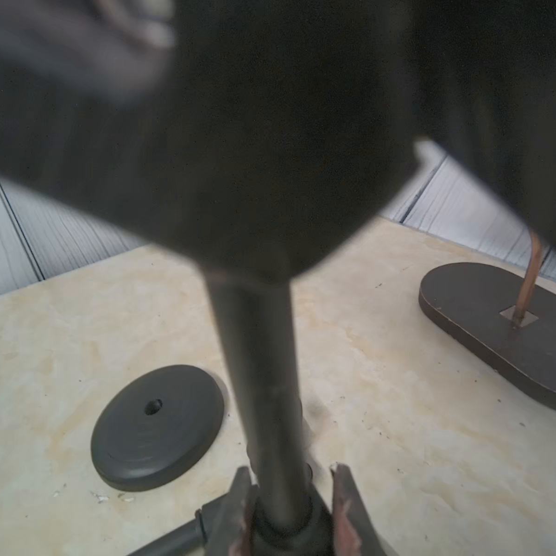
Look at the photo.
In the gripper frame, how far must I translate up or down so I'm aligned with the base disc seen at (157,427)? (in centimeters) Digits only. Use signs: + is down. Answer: 12.0
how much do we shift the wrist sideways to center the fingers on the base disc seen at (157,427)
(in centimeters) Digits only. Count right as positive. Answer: -11.7
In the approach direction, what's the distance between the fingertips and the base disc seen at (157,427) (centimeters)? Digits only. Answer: 12.4
